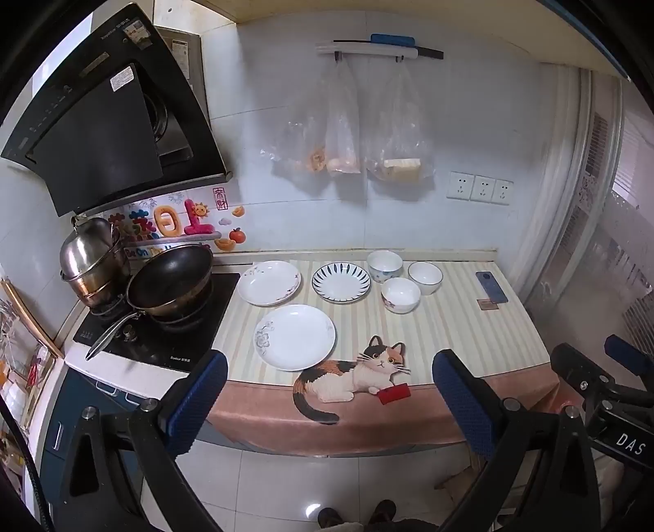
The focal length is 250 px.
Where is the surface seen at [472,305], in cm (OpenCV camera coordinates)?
(45.3, 8.8, 69.4)

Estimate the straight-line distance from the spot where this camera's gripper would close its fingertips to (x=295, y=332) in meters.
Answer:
0.544

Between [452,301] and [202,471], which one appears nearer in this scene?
[452,301]

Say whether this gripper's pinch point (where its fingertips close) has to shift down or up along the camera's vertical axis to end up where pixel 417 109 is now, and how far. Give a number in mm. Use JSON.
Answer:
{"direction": "up", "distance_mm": 434}

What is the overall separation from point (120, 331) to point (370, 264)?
0.872 meters

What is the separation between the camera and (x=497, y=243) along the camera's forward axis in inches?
32.03

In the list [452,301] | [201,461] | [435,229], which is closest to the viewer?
[452,301]

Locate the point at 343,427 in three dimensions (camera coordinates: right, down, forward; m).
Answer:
(0.030, 0.319, 0.464)

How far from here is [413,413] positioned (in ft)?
1.531

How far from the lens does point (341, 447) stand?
531 mm

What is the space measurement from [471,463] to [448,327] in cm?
90.1

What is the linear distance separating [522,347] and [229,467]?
52.81 inches

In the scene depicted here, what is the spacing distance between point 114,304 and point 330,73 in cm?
98.7

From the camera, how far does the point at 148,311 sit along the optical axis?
0.531 m

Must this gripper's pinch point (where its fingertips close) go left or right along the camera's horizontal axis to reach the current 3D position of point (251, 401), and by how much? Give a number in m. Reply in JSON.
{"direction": "left", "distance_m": 0.176}

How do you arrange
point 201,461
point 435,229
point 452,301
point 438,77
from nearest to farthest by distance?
point 438,77 → point 452,301 → point 435,229 → point 201,461

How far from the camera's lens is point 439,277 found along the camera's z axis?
28.42 inches

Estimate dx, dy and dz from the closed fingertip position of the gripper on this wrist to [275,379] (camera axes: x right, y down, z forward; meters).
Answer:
(-0.125, 0.205, 0.418)

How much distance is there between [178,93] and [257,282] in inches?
24.49

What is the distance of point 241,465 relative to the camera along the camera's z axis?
92.7 centimetres

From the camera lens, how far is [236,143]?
2.007 feet

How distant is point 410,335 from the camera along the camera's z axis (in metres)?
0.630

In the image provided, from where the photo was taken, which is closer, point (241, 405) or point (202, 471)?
point (241, 405)

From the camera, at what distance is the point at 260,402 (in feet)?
1.634

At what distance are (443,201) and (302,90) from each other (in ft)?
1.764

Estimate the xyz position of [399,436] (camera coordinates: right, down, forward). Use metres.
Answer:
(0.168, 0.379, 0.496)

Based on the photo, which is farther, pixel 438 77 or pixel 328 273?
pixel 328 273
